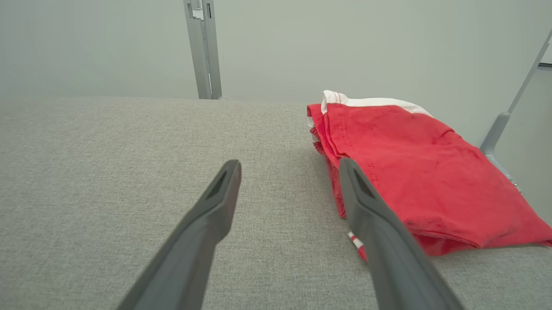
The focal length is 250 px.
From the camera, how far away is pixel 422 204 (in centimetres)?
18.4

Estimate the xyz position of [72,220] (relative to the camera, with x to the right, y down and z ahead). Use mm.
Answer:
(-177, 57, 213)

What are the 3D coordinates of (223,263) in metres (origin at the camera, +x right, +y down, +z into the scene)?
(-0.040, 0.084, 0.193)

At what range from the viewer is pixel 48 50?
62.2cm

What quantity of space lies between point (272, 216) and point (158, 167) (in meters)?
0.14

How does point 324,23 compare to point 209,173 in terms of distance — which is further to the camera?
point 324,23

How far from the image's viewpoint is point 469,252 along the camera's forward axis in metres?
0.21

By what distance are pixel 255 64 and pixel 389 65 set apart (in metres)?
0.36

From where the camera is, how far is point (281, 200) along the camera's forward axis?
0.803 ft

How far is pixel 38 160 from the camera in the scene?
28.1 cm

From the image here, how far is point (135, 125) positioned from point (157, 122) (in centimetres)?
2.7

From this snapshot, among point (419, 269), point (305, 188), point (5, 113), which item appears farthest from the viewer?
point (5, 113)

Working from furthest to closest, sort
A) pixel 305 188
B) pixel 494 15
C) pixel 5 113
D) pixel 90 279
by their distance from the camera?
pixel 494 15 > pixel 5 113 > pixel 305 188 > pixel 90 279

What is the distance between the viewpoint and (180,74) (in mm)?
656

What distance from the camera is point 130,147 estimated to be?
302 mm

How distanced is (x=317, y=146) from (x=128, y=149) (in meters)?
0.23

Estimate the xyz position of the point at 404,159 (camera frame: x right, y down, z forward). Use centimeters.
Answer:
(11.0, 0.4, 20.9)

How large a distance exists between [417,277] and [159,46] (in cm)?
71.6

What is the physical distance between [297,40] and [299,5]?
0.256 ft

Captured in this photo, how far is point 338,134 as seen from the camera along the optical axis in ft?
0.74

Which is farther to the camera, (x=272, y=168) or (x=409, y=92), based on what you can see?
(x=409, y=92)

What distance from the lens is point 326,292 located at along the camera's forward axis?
18.0 centimetres

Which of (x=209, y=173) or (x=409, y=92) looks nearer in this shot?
(x=209, y=173)
